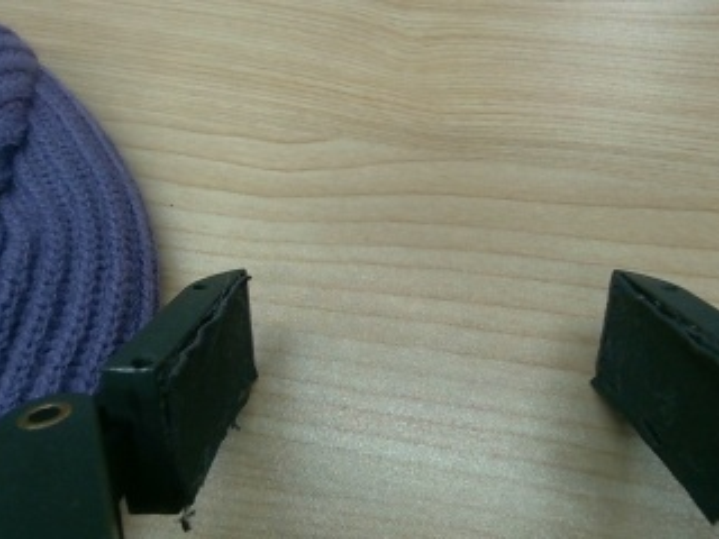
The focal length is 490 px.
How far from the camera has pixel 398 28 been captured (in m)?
0.157

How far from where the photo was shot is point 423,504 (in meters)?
0.089

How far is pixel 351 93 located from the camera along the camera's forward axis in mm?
144

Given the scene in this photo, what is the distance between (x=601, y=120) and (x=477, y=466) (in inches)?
3.98

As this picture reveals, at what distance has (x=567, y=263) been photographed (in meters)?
0.112

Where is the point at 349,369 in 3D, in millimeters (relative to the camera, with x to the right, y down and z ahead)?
(-2, 21, 103)

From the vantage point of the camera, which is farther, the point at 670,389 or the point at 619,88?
the point at 619,88

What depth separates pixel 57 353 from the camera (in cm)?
10.4

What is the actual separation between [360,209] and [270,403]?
51 mm

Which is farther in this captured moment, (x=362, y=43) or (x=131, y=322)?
(x=362, y=43)

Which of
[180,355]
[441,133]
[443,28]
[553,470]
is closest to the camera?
[180,355]

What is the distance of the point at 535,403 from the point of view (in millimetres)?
97

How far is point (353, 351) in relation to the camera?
0.105 m

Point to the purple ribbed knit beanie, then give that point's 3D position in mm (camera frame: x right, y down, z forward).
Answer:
[10, 245], at (-79, -5, 114)

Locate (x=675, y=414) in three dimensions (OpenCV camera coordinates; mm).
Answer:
(46, 21, 69)

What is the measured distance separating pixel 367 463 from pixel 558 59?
13.0 centimetres

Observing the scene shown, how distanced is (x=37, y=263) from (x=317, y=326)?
0.212 ft

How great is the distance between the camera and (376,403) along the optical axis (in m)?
0.099
